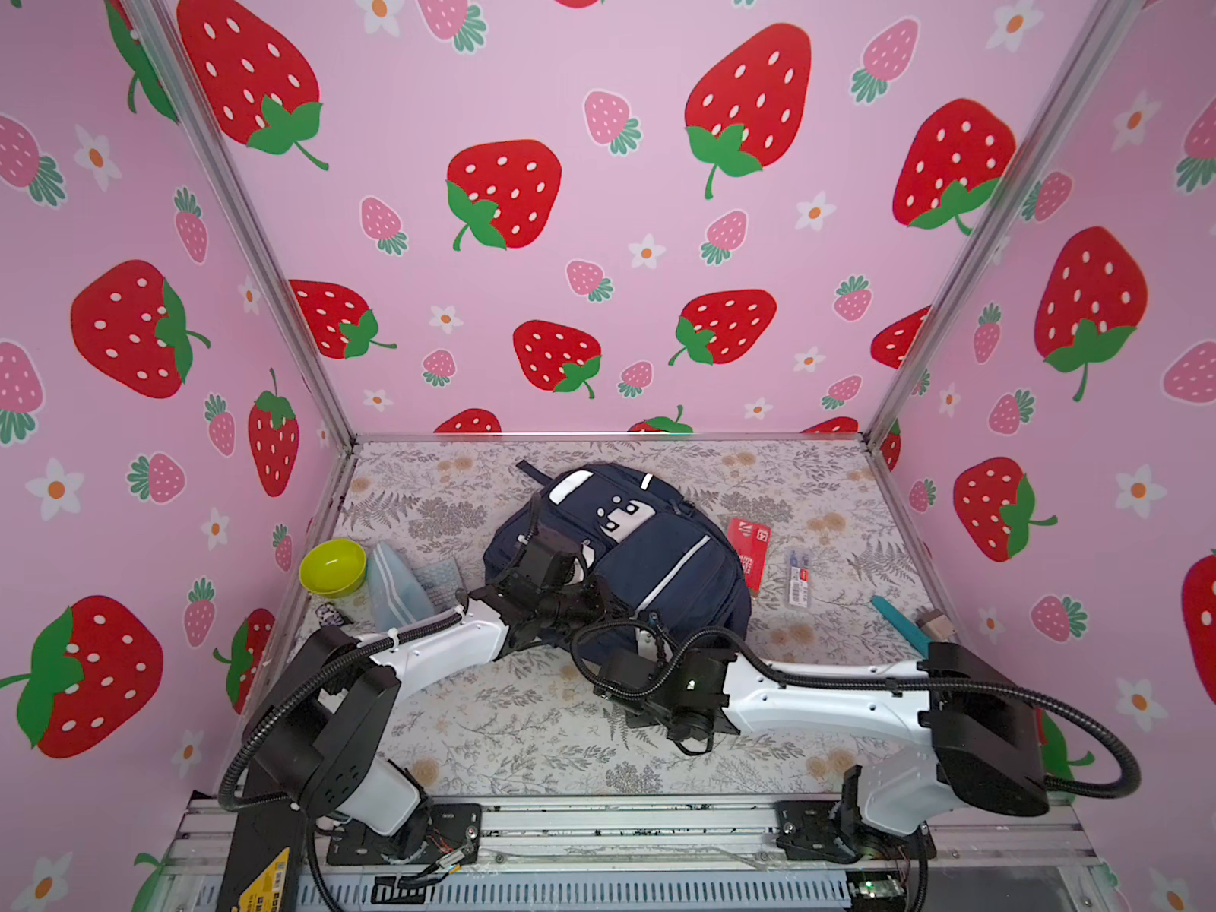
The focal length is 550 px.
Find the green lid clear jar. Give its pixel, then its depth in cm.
(346, 568), 97.8 cm
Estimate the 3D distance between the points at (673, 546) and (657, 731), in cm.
29.5
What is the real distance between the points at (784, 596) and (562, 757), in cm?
47.3
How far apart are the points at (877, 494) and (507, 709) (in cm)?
85.4
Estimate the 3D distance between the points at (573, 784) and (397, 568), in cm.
45.0
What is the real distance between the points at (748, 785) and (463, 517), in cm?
67.7
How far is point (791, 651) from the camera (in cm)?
92.7
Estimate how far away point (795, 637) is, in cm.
94.4
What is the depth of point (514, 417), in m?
1.25
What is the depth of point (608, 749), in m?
0.83
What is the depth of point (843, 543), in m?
1.07
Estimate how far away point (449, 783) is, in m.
0.80
